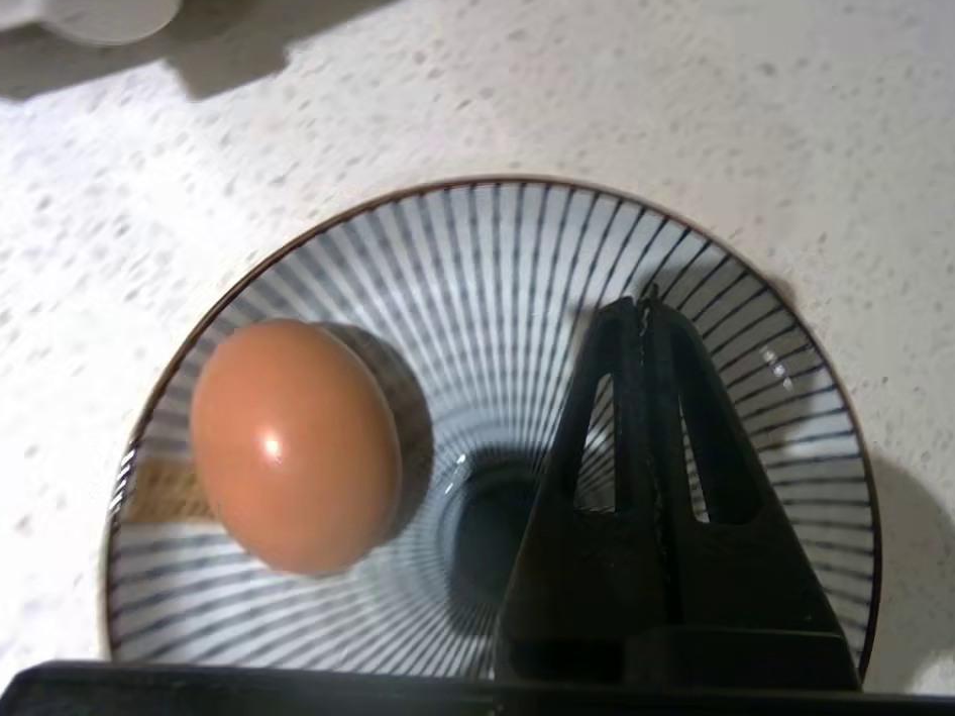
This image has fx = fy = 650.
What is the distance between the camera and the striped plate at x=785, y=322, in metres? 0.175
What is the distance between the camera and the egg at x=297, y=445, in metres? 0.134
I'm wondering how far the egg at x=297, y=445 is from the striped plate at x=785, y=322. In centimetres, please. 12.4
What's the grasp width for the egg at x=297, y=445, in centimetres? 4.3
